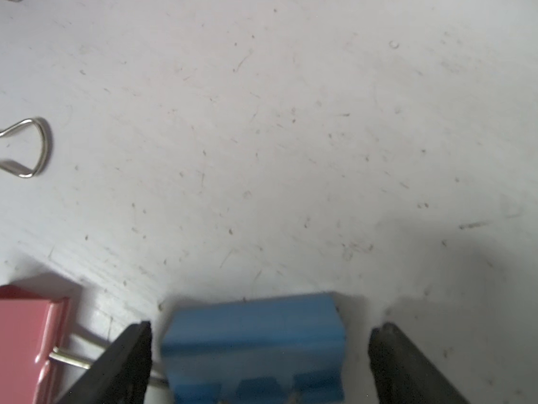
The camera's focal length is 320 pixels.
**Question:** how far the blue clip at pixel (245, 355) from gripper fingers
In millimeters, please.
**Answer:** about 7 mm

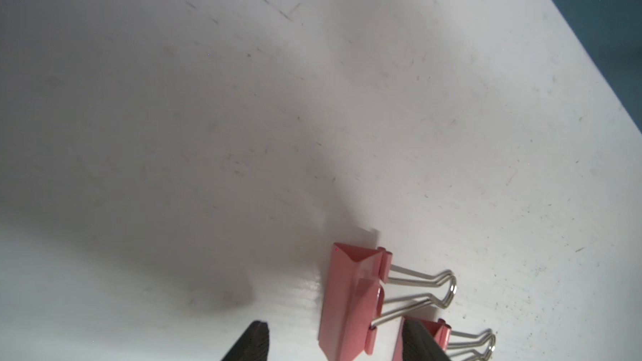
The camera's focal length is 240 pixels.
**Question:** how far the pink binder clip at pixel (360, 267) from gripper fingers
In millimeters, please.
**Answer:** about 24 mm

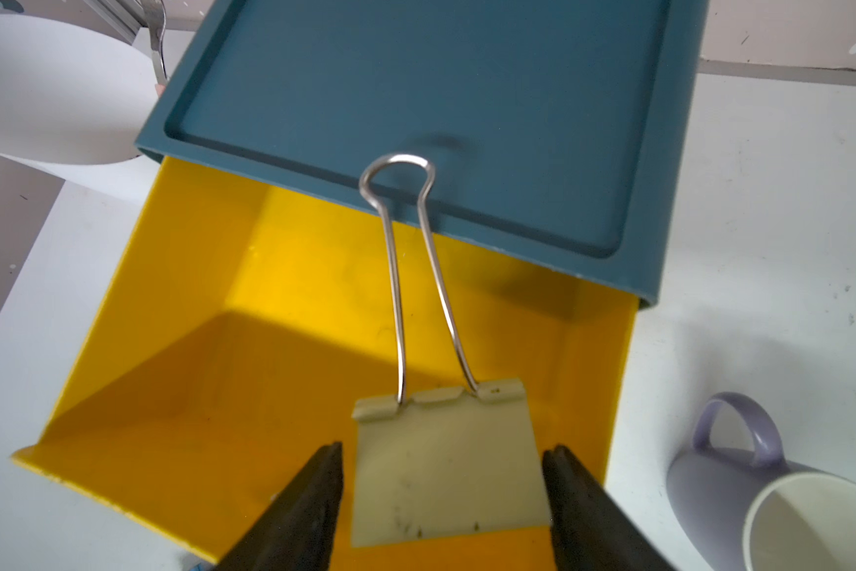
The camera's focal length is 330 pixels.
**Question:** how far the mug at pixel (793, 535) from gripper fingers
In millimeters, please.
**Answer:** about 283 mm

